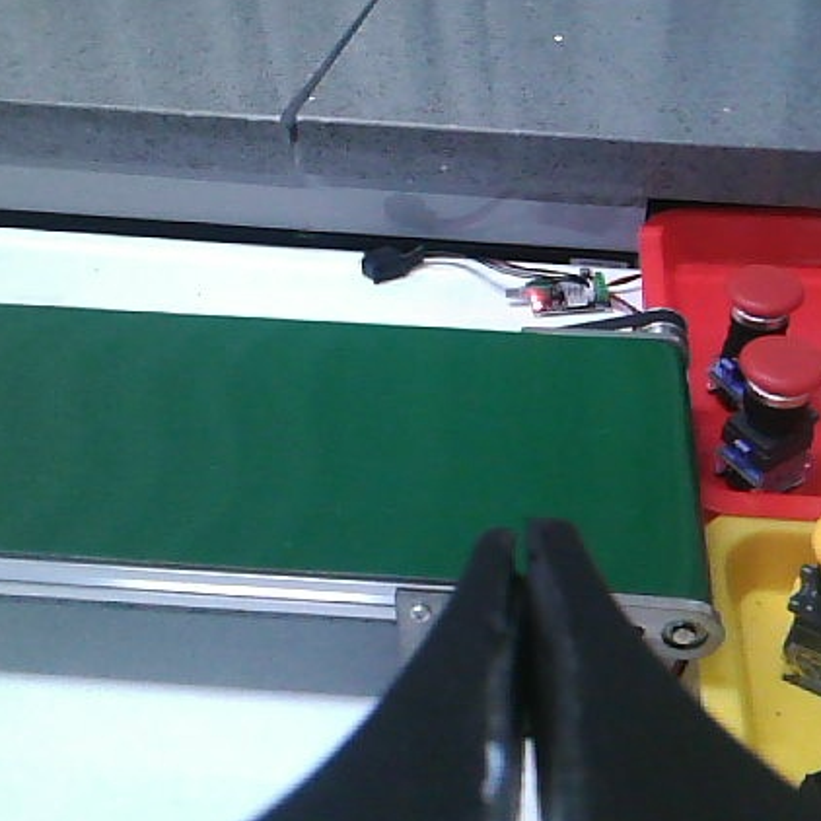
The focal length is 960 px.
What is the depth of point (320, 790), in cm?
6.5
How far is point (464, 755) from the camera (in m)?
0.07
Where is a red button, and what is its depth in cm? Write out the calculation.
Position in the image: (765, 292)
Edges: (730, 291), (802, 291)
Span in the image = 802 - 730 = 72 px
Real span: about 3.4 cm
Distance from the camera = focal length * real span / span in the image = 960 * 3.4 / 72 = 45.3 cm
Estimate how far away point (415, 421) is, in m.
0.40
